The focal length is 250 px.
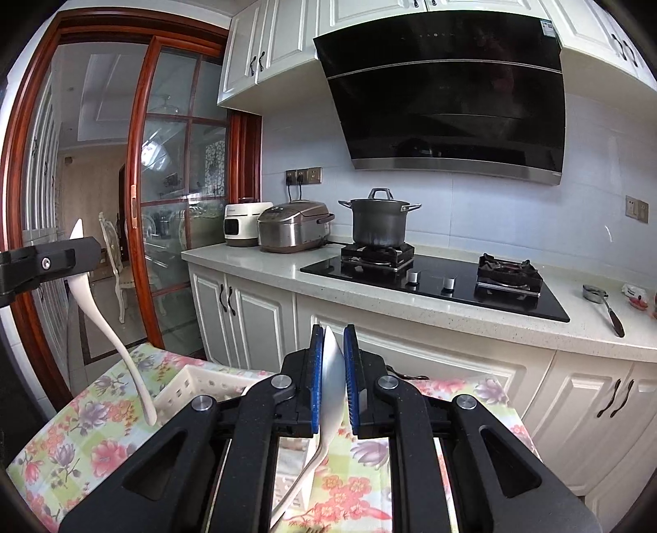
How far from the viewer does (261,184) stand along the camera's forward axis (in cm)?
155.6

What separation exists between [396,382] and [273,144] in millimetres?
1632

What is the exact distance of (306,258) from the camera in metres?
0.965

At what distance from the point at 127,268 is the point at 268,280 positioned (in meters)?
2.355

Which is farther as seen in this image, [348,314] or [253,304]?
[253,304]

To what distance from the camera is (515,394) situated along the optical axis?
0.445 metres

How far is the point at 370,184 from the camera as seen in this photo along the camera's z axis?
1149 mm

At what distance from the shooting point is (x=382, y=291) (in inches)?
24.70

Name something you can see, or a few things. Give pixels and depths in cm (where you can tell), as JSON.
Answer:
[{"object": "floral cloth", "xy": [82, 431]}, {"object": "basket", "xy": [197, 388], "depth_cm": 23.4}]

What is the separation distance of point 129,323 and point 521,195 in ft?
10.349

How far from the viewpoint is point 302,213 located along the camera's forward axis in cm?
103.7

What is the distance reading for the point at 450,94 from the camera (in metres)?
0.645

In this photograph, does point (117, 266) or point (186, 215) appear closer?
point (186, 215)

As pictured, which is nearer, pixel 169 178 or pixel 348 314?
pixel 348 314

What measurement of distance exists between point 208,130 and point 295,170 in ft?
2.088

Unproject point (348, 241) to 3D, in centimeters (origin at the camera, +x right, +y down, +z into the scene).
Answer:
(9.1, -14.7, 124.1)

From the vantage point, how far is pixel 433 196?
0.999 m

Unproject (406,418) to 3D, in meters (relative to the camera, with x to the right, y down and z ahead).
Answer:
(0.022, 0.042, 0.062)
